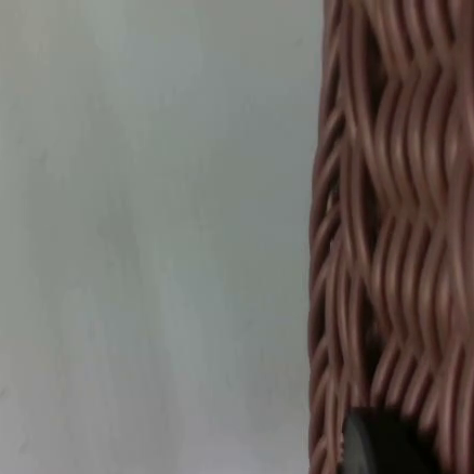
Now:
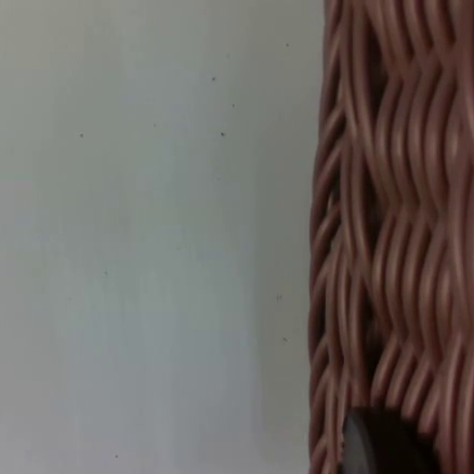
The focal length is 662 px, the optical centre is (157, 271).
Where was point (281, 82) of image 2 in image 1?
[84, 364]
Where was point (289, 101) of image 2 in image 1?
[97, 380]
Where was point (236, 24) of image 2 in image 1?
[17, 319]
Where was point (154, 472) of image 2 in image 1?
out of view
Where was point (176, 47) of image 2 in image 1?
out of view
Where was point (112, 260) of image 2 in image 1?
out of view
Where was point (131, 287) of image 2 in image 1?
out of view
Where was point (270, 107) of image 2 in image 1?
[73, 394]
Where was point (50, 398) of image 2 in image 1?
out of view
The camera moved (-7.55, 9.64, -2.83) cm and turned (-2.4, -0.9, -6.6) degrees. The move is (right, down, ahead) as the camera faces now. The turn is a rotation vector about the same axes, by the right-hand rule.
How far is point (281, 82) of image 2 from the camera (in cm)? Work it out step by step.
Same point in image 1: (84, 364)
Lens distortion: small
Corrected for the turn = (84, 364) rotated by (2.4, 0.9, 6.6) degrees = (86, 327)
Parallax in y = 327 − 82 = 245 px
Pixels from centre = 327 − 271 = 56 px
Depth = (focal length × move down − pixels from centre × move ahead) / parallax = (662 × 9.64 − 56 × (-2.83)) / 245 = (6381.68 − (-158.48)) / 245 = 6540.16 / 245 = 26.7 cm
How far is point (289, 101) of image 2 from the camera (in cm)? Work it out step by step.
Same point in image 1: (97, 380)
Lens distortion: small
Corrected for the turn = (97, 380) rotated by (2.4, 0.9, 6.6) degrees = (97, 345)
Parallax in y = 345 − 101 = 244 px
Pixels from centre = 345 − 271 = 74 px
Depth = (focal length × move down − pixels from centre × move ahead) / parallax = (662 × 9.64 − 74 × (-2.83)) / 244 = (6381.68 − (-209.42)) / 244 = 6591.1 / 244 = 27.0 cm
